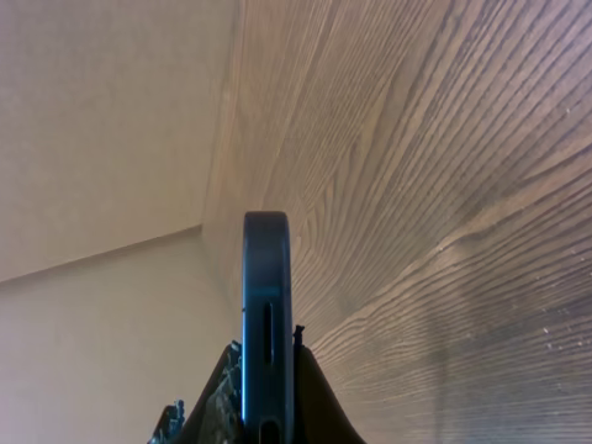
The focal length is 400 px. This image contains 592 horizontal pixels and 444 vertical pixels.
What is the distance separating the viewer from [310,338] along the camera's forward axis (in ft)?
1.967

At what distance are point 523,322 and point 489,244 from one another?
0.186 feet

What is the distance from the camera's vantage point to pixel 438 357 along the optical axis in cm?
36.2

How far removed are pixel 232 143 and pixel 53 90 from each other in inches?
10.05

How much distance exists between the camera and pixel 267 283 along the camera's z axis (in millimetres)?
74

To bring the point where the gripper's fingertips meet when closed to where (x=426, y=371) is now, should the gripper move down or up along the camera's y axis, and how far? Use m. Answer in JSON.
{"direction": "down", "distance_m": 0.108}

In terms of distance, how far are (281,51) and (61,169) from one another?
38.5 cm

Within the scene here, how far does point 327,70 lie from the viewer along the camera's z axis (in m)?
0.374

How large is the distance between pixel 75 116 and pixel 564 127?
1.759 feet

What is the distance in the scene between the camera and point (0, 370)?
747 millimetres

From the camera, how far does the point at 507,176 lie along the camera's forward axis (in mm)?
254

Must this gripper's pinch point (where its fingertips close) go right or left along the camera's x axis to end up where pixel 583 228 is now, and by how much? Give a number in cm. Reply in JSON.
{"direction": "right", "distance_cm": 16.2}

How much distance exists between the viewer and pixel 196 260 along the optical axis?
38.63 inches

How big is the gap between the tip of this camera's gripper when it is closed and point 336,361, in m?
0.483

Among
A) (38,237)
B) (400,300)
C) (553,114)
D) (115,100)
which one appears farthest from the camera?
(38,237)

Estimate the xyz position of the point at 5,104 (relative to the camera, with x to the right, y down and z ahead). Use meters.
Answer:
(-0.343, -0.139, 0.455)

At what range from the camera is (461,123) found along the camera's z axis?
270 mm

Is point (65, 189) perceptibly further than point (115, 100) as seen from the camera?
Yes

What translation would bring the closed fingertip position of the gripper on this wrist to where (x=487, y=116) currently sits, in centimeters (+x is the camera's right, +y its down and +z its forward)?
(12.3, -10.0, 15.8)

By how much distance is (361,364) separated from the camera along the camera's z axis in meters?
0.487

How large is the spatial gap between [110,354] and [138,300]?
0.128 metres

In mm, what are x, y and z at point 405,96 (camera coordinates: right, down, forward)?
(82, -95, 305)

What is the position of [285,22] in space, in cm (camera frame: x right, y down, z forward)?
(-1.1, -20.5, 40.9)

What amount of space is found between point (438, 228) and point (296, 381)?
27.0cm

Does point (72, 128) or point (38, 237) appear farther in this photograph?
point (38, 237)

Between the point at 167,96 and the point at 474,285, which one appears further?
the point at 167,96

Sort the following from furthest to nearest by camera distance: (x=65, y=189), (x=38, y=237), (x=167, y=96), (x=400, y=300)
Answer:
1. (x=38, y=237)
2. (x=65, y=189)
3. (x=167, y=96)
4. (x=400, y=300)
